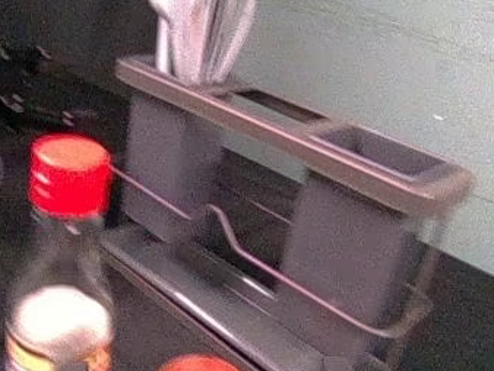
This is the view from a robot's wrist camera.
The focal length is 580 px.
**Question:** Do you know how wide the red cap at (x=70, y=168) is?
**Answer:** About 3.1 cm

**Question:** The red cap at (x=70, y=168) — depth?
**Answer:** About 21.8 cm

